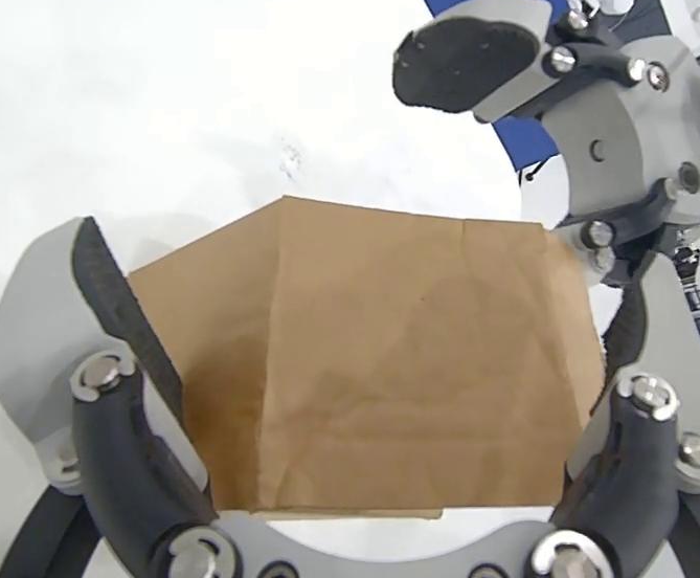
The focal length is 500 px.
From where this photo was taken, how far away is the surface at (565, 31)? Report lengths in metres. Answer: The surface at (565, 31) sits about 0.160 m away.
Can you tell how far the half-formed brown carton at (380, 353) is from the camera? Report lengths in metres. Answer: 0.126 m or so.
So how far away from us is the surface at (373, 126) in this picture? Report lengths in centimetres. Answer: Roughly 37.5 cm from the viewpoint.
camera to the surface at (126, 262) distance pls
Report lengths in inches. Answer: Depth: 7.4 in.
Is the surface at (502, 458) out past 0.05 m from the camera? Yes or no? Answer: yes
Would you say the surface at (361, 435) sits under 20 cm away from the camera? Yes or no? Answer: yes
